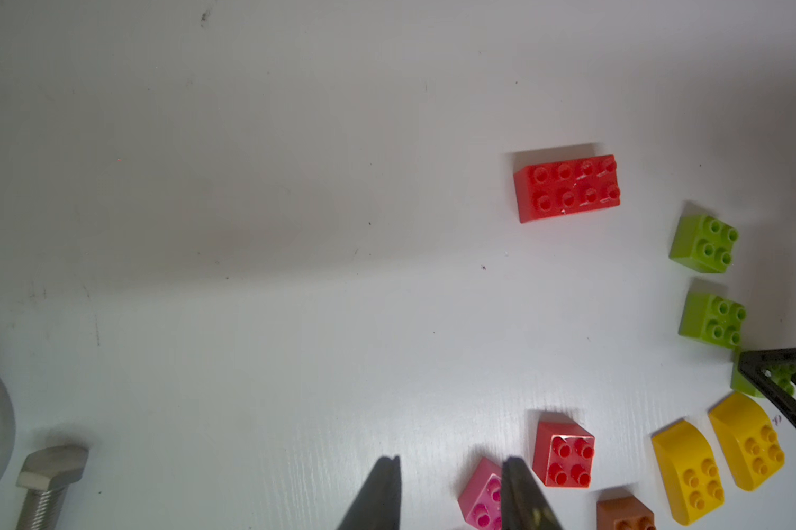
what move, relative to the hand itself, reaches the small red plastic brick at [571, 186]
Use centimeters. Approximately 7.7 centimeters to the right, 3.3 centimeters up and 16.5 centimeters forward.
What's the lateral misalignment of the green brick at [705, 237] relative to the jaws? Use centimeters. 17.8 centimeters to the right.
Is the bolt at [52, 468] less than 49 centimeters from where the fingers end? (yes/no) Yes
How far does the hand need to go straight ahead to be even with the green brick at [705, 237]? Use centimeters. Roughly 17.1 centimeters.
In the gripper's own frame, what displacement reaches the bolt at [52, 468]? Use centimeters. The hand-frame displacement from the fingertips to the bolt at [52, 468] is 19.3 centimeters to the left, 6.8 centimeters down and 5.1 centimeters forward.
